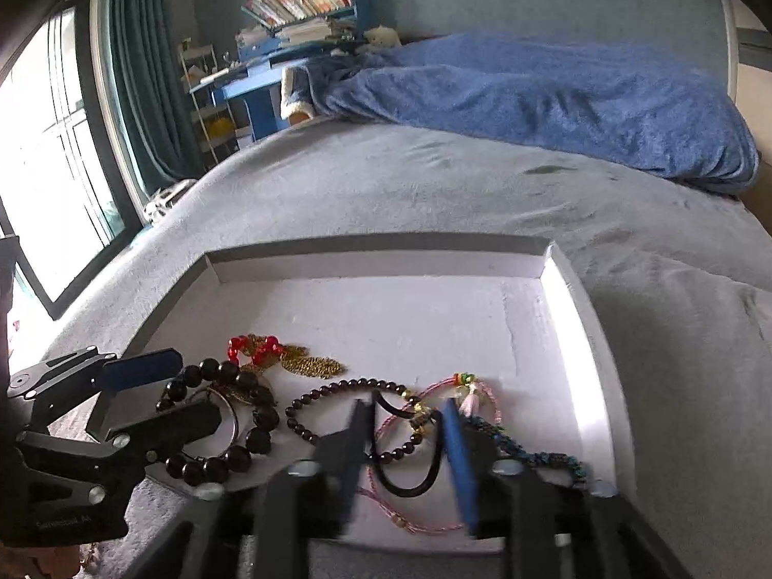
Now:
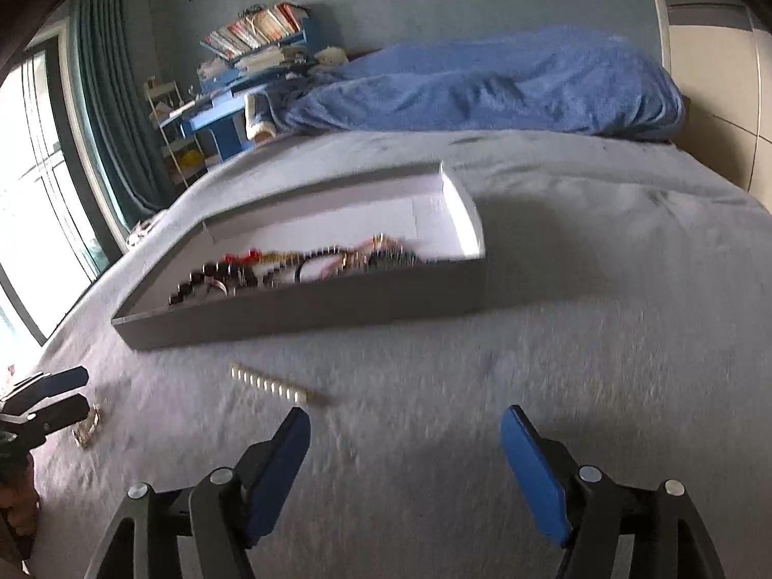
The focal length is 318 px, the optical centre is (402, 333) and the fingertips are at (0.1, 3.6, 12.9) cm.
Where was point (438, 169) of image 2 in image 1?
[544, 249]
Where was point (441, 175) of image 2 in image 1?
[546, 258]
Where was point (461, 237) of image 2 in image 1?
[574, 392]
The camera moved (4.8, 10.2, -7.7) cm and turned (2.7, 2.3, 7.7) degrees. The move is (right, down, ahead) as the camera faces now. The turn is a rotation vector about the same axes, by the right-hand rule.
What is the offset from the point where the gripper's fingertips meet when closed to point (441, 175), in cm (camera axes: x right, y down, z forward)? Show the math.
In image 1: (546, 258)
Lens distortion: too large to triangulate
Depth ≈ 29.0 cm
Right of the camera ≈ 4.0 cm
Down from the camera ≈ -15.9 cm
Offset = (right, down, depth) - fingertips = (4.0, -15.9, 29.0) - (0.1, 3.6, 12.9) = (3.9, -19.5, 16.1) cm
Between the fingers? no
